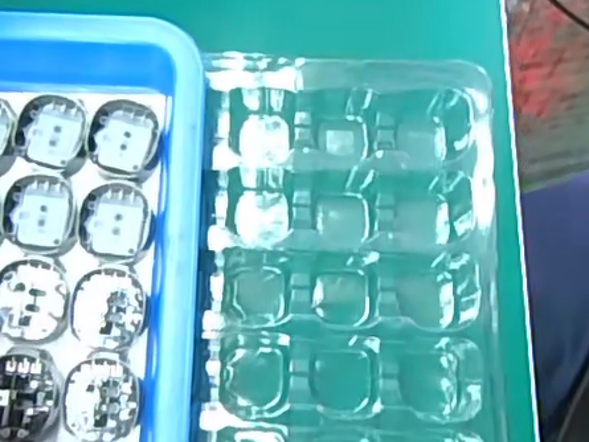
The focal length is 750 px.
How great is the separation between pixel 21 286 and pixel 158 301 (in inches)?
1.81

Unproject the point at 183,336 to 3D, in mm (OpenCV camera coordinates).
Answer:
(-39, 40, 258)

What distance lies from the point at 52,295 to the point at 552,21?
443 mm

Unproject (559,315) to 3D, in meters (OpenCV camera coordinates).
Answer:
(0.127, 0.045, 0.363)

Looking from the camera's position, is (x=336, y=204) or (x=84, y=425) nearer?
(x=84, y=425)

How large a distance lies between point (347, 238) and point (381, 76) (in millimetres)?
65

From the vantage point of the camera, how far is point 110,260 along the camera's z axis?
0.255 meters

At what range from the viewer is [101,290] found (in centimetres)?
25.0

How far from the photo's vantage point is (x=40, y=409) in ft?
0.791

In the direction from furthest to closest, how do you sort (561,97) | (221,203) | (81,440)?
(561,97) → (221,203) → (81,440)

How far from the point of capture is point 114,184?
0.860ft

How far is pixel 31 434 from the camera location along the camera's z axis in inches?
9.44

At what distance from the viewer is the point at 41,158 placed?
0.866ft

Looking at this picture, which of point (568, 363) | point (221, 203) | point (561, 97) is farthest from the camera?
point (561, 97)

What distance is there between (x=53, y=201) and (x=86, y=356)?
0.185ft

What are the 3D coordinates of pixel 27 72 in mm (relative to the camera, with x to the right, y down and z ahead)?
(-100, -56, 277)

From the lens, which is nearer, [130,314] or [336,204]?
[130,314]

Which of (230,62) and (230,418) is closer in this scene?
(230,418)

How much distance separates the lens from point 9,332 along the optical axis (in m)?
0.244

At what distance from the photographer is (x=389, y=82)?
28.6 centimetres

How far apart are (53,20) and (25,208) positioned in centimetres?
6.7

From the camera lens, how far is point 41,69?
0.911 ft

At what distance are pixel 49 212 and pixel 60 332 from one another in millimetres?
43
